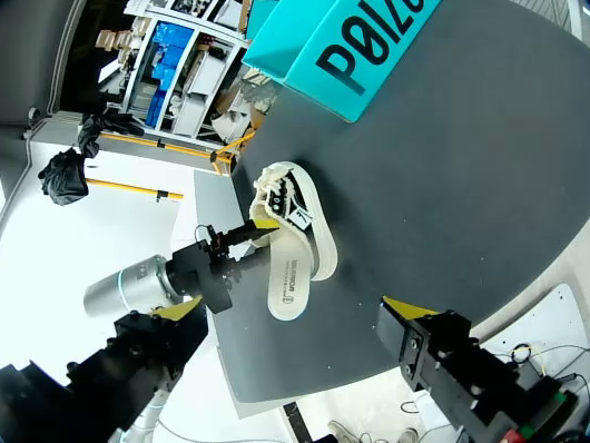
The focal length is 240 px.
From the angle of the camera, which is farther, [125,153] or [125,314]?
[125,153]

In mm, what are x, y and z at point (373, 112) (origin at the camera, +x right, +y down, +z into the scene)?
(130, -180, 344)

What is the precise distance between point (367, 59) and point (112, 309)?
56.8 centimetres

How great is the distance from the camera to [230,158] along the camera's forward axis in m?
2.414

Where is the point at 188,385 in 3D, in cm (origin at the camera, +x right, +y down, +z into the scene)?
(-69.7, 108.3, 114.3)

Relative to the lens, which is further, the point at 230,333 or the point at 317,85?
the point at 230,333

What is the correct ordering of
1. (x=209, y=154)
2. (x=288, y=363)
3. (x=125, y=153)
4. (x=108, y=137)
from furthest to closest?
(x=209, y=154), (x=125, y=153), (x=108, y=137), (x=288, y=363)

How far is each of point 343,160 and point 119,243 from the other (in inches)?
74.05

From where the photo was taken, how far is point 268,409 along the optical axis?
1074 millimetres

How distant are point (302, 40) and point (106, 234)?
6.301 feet

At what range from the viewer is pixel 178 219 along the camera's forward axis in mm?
774

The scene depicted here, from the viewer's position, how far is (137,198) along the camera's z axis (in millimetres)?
1806

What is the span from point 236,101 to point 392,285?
8.093ft

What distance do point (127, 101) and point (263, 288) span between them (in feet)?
7.568

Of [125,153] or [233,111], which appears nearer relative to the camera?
[125,153]

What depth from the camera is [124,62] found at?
1.400m

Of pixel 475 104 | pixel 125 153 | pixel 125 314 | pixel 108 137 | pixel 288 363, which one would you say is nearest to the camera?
pixel 475 104

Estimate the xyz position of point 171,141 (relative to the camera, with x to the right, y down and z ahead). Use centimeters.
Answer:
(-134.7, -87.2, 221.1)

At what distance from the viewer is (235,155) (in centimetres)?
243.6

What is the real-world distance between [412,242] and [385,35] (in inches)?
12.50

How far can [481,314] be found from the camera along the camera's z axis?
186 mm

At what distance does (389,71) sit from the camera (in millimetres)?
312

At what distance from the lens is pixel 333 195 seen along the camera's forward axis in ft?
1.302
